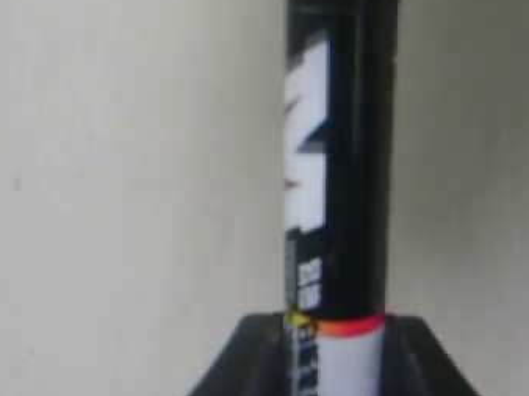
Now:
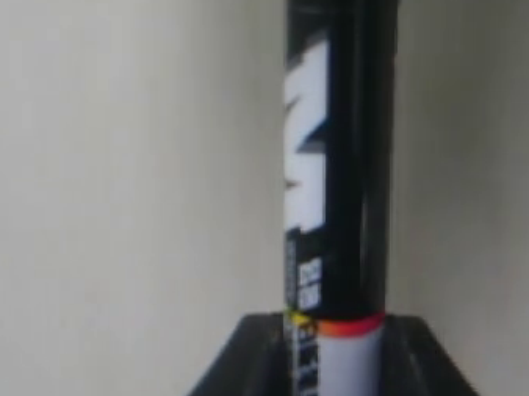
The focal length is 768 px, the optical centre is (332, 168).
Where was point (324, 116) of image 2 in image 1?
moved
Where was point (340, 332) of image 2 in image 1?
moved
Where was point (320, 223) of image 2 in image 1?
moved
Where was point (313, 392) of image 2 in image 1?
moved
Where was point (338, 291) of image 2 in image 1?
moved
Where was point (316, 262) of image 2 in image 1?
moved
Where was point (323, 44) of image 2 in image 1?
moved
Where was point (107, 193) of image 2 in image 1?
out of view
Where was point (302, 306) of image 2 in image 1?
moved
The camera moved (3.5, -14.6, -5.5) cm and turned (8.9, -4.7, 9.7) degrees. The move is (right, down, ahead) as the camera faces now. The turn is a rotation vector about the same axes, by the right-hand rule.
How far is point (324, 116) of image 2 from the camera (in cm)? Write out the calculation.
In image 1: it moved, so can't triangulate
Depth ≈ 8.8 cm
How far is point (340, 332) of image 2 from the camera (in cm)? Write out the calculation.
In image 1: it moved, so can't triangulate
Depth ≈ 9.6 cm
